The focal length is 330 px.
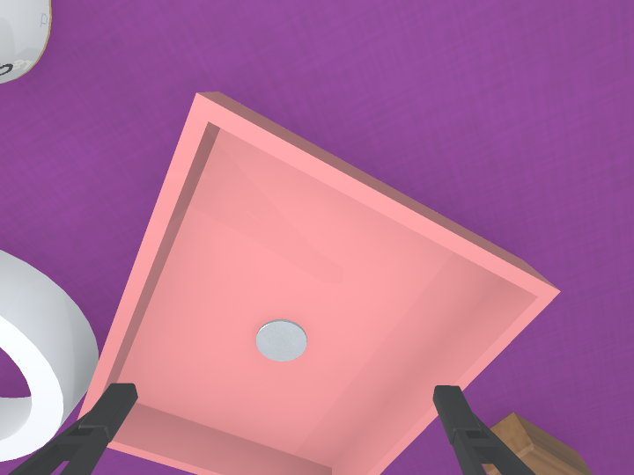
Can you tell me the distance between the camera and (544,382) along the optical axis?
0.537ft

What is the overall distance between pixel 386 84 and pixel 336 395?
13.7cm

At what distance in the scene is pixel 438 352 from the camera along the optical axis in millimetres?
149

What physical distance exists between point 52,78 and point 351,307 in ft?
0.432

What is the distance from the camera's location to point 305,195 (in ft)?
0.395

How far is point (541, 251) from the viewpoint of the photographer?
13.4 centimetres

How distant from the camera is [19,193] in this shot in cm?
12.2

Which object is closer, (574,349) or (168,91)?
(168,91)

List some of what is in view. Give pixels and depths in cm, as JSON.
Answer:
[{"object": "coin", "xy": [281, 339], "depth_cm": 14.5}, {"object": "tray", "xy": [312, 273], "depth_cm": 13.4}, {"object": "block", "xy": [536, 449], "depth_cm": 15.5}]

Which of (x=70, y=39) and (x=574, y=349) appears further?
(x=574, y=349)

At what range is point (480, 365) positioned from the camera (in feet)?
0.422

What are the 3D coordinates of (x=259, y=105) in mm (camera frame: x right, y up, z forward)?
(-19, 44, 111)

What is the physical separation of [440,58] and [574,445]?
214mm

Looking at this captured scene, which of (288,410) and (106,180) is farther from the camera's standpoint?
(288,410)

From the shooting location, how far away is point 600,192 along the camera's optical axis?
0.407 ft

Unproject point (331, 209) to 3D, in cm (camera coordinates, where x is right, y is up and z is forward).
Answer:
(0.5, 1.0, 12.3)

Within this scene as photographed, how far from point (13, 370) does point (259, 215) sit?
0.144 m

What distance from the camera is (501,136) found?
0.379 ft
